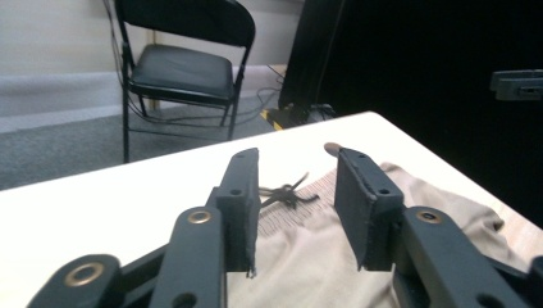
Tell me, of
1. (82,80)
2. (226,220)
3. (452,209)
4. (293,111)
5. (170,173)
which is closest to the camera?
(226,220)

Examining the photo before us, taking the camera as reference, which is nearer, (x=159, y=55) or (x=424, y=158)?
(x=424, y=158)

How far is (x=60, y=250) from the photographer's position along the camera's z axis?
0.907 ft

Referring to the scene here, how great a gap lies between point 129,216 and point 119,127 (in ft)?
4.06

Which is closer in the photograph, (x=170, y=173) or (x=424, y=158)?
(x=170, y=173)

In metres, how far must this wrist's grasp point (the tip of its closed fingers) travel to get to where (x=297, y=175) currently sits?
0.35

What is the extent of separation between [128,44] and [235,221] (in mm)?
1101

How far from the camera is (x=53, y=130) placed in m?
1.26

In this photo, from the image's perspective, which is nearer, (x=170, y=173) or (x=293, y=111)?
(x=170, y=173)

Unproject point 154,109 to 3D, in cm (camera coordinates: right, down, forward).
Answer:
(-65.3, -24.6, 155.9)

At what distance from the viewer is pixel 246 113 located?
5.873 ft

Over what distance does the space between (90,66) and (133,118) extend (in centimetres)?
30.9

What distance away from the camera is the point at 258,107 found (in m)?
1.90

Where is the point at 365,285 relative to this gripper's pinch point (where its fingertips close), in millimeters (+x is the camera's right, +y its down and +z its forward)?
(99, 145, 205)

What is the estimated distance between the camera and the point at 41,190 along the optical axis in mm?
322

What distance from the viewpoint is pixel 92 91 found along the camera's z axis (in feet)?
4.57

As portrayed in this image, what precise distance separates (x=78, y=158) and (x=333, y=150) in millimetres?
1138

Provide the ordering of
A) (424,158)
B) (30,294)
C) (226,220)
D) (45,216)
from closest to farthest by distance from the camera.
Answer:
(226,220) < (30,294) < (45,216) < (424,158)

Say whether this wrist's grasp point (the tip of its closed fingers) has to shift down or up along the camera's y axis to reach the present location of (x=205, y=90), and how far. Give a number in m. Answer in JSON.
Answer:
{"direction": "up", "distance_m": 0.247}

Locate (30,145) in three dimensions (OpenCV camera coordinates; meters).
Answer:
(-1.018, -0.033, 1.165)

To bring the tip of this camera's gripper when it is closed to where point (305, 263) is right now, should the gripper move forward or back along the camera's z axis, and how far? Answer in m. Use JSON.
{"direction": "forward", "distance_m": 0.223}

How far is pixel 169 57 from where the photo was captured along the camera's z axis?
3.886ft

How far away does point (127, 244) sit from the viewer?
0.982ft

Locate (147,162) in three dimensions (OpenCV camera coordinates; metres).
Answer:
(-0.176, 0.013, 0.398)

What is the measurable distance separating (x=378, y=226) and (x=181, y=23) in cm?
96.5

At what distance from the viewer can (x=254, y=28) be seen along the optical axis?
92.2 cm

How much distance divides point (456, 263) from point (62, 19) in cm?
147.9
